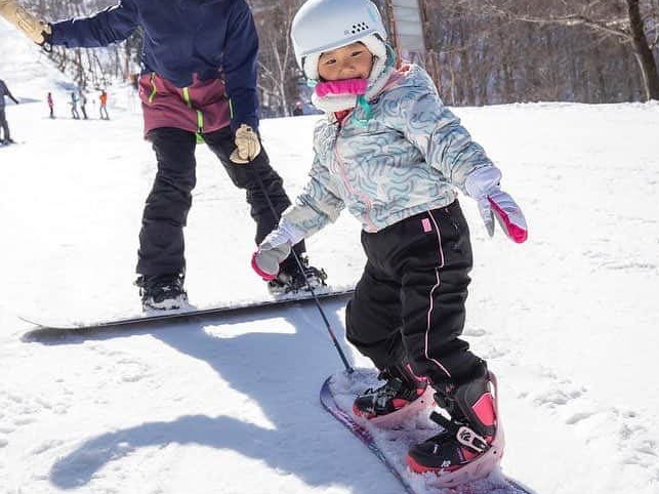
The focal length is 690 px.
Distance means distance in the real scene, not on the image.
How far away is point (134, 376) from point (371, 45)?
5.03ft

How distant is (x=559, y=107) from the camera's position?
920 centimetres

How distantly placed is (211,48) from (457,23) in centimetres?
3271

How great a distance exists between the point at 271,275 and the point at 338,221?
8.27 feet

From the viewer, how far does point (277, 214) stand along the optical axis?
349 cm

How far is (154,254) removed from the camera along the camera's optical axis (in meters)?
3.30

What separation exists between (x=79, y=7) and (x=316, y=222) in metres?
73.3

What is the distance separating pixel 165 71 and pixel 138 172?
444 centimetres

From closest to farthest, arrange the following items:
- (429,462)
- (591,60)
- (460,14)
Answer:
(429,462) → (460,14) → (591,60)

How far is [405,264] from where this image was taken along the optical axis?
78.8 inches

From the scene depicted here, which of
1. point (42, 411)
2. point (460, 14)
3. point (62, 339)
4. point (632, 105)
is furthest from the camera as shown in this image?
point (460, 14)

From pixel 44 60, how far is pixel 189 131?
54.5 meters

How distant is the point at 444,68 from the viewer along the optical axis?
1260 inches

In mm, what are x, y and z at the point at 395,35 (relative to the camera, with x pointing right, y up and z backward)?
(1555, 5020, -16183)

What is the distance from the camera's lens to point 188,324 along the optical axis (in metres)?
3.22

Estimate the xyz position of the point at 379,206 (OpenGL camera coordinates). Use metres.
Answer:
(0.15, 0.12, -2.08)

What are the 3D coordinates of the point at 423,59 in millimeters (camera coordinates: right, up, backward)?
(2493, 4949, -18080)

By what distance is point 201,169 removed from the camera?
6916mm

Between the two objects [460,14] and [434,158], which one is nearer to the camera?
[434,158]

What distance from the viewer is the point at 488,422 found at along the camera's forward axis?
1.83 m

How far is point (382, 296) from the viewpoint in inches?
86.8

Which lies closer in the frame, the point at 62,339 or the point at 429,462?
the point at 429,462

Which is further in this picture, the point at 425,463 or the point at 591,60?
the point at 591,60
